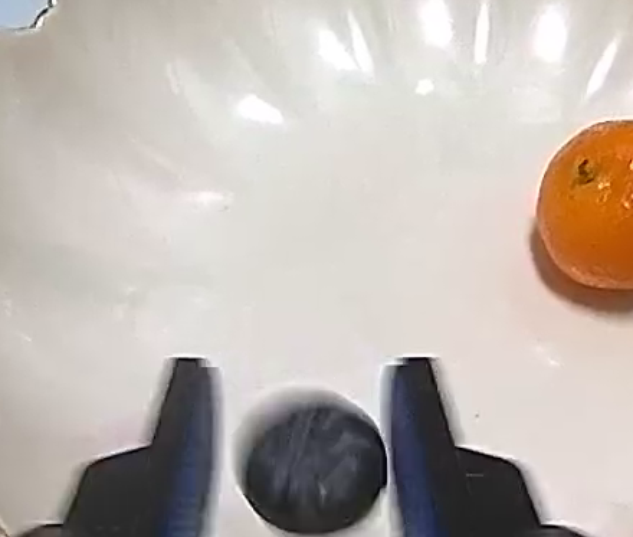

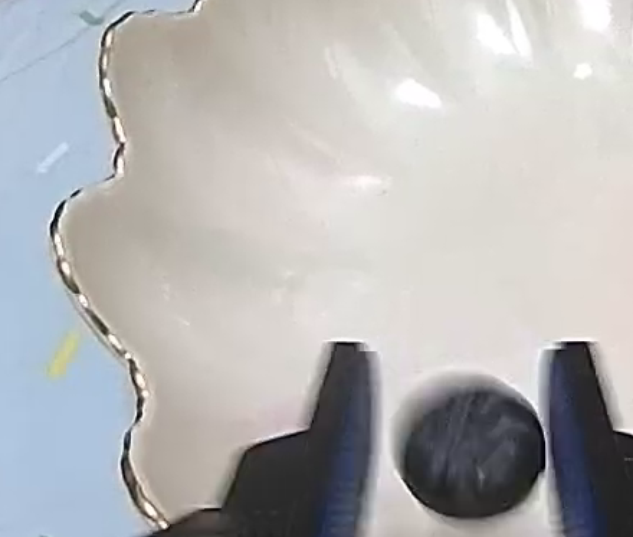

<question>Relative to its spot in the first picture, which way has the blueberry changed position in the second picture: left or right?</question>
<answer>right</answer>
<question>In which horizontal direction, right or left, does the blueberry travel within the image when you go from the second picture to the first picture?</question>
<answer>left</answer>
